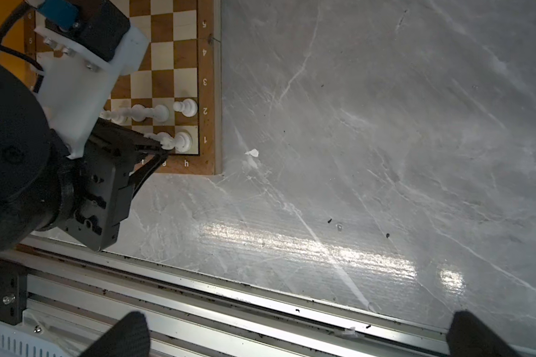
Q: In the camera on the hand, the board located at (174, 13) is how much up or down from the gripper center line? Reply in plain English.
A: Just 6.5cm up.
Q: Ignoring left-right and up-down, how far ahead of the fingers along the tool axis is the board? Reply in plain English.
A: 25.9cm in the pointing direction.
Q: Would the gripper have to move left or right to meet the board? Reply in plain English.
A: Pretty sure it's left.
